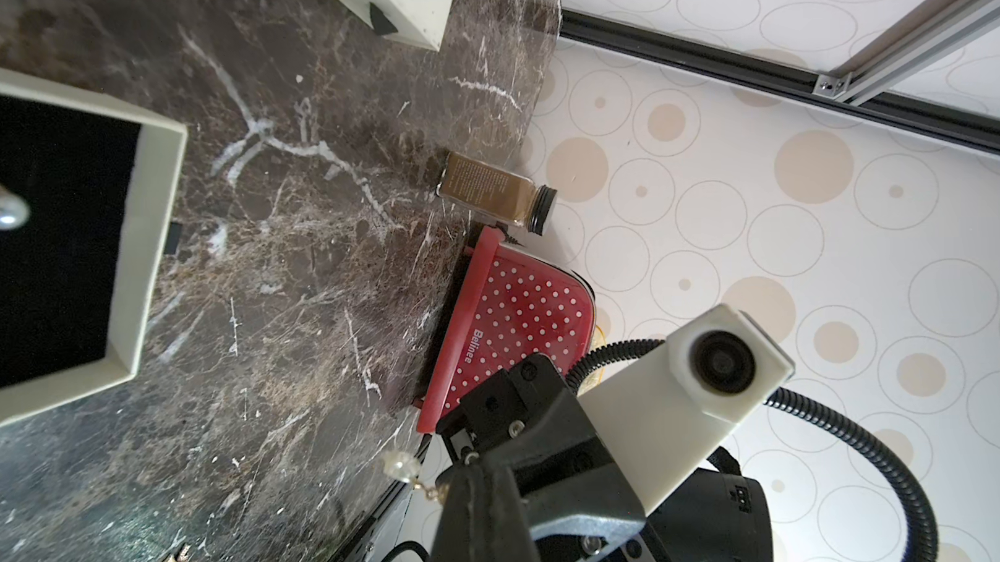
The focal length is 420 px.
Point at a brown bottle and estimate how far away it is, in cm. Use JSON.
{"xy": [485, 188], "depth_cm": 37.6}
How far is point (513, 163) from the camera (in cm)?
66.6
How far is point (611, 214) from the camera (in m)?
0.71
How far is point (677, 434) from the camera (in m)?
0.16
